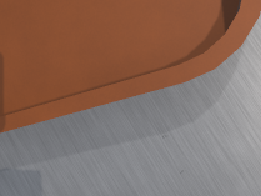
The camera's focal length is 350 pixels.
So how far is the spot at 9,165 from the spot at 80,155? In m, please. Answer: 0.042m
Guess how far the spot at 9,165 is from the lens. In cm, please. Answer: About 18.6cm from the camera.
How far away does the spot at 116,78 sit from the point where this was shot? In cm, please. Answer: Maybe 17.0cm.
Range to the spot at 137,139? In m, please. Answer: 0.173m from the camera.
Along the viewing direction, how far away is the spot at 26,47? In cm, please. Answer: Close to 17.7cm.
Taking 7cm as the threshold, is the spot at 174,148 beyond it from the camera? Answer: Yes
